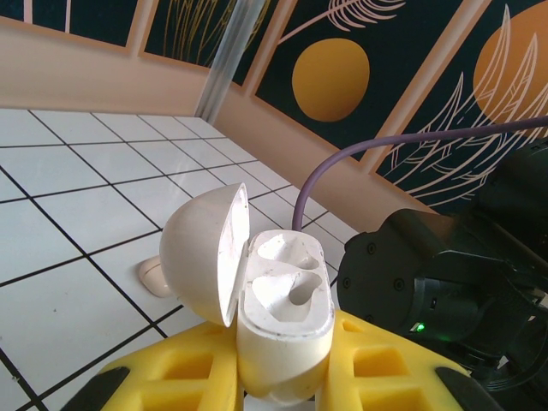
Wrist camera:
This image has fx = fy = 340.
Input: How many meters is the lid from the camera along each axis? The axes are x forward, y left, z up; give signed x, y, z.
Output: (0.072, 0.014, -0.006)
